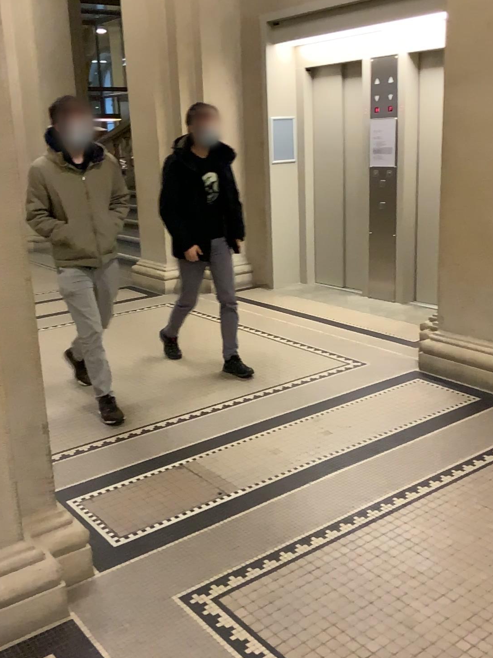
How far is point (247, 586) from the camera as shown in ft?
8.60

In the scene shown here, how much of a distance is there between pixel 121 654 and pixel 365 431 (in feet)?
6.40

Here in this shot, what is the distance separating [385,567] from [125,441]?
1.68 metres

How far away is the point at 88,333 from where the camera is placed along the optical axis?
4.14 meters

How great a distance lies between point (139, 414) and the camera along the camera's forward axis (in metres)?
4.26

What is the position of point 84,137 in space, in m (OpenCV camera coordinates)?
(-0.92, -1.09, 4.02)

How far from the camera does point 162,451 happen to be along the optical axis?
374 centimetres

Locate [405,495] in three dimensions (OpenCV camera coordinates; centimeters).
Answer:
(70, 73, 319)

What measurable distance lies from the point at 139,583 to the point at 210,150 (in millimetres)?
2895

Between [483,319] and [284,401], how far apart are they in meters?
1.36

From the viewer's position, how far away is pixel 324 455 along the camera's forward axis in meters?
3.64

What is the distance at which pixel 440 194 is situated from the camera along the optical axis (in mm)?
4553

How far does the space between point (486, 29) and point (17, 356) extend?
3.25 m

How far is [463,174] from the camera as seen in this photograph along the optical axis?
14.3 ft

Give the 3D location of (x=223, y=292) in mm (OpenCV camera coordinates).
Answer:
(-155, -243, 4814)

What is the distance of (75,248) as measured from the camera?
409 cm

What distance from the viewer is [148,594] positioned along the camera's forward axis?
260cm
